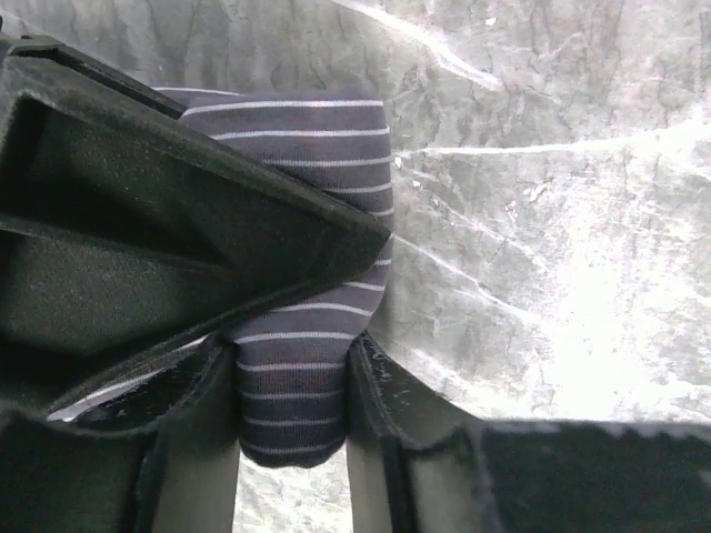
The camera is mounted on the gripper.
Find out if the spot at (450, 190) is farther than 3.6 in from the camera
yep
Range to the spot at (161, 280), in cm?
Around 9.4 cm.
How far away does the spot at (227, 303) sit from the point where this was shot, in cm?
10.1 cm.
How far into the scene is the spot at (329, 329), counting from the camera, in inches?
That's 4.4 in.
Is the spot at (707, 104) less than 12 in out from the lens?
yep
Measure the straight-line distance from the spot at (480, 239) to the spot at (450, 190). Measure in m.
It comes to 0.017 m.
